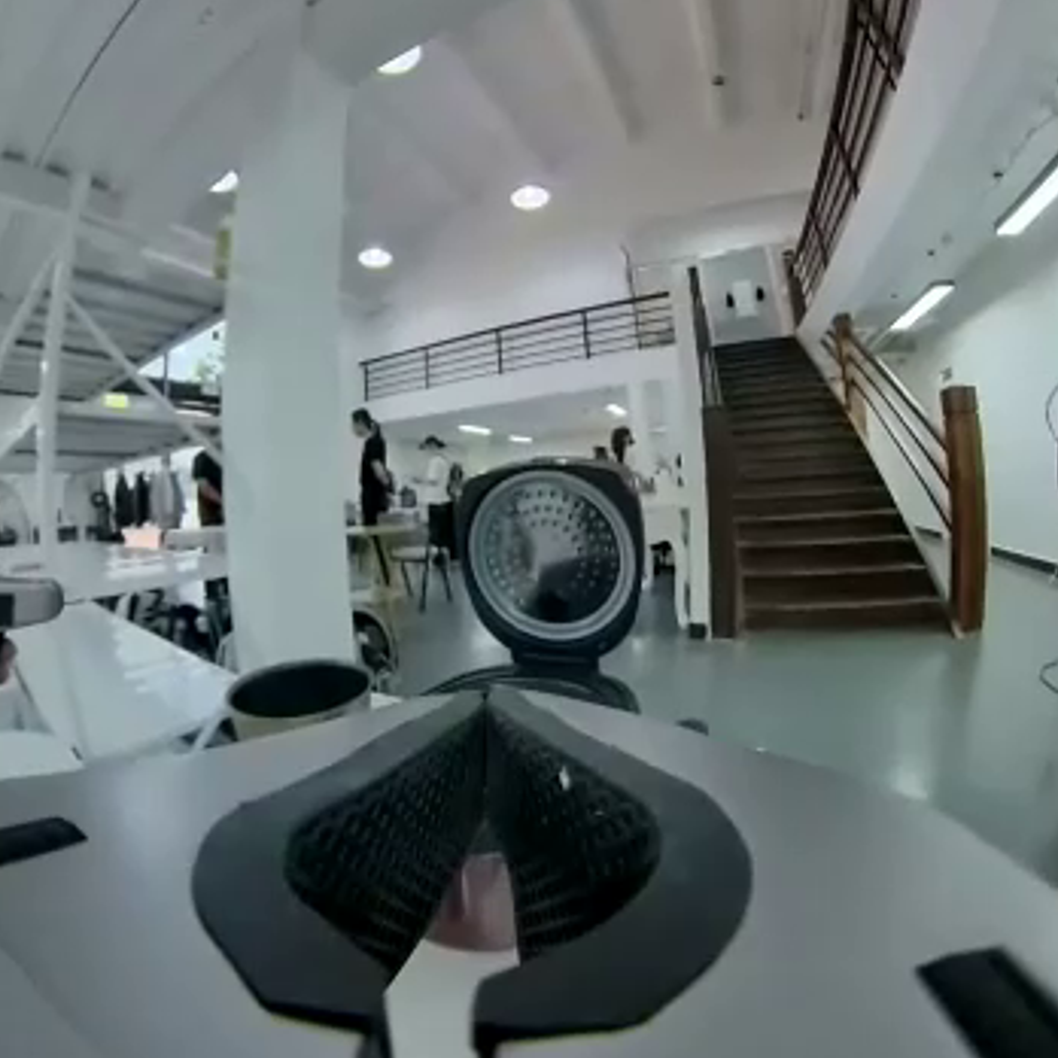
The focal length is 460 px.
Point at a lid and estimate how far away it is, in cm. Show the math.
Pixel: (548, 554)
Edge pixels: (463, 562), (646, 562)
Size in the image = 646 - 463 = 183 px
Actual size ≈ 25.4 cm
Distance = focal length * actual size / size in the image = 460 * 25.4 / 183 = 63.8 cm
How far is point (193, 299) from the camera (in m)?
1.290
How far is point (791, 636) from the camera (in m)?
2.183
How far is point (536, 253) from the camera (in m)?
6.303
